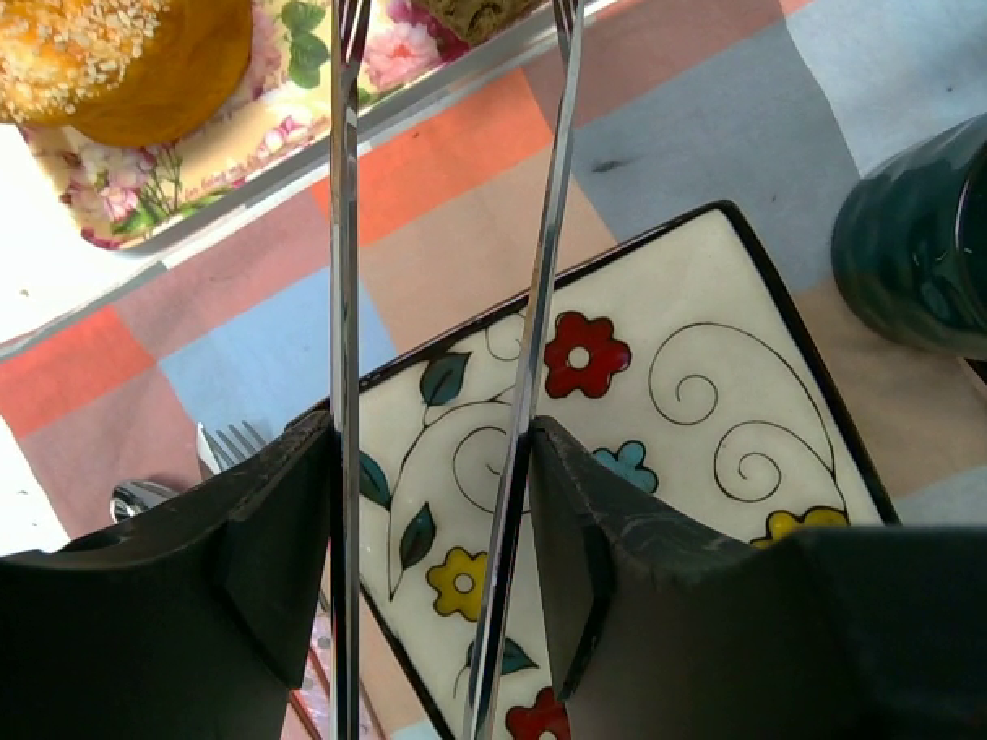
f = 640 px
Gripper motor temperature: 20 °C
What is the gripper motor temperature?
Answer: The gripper motor temperature is 20 °C.
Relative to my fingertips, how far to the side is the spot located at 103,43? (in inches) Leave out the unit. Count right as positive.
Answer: -4.4
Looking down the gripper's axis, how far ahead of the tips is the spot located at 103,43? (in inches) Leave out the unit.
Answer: 5.1
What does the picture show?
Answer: A gripper holds metal tongs over a checkered cloth, with a flower-patterned square plate, a dark green cup, a fork and a floral tray of baked goods in view.
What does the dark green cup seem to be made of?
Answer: Glazed ceramic
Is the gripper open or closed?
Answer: Open, holding tongs
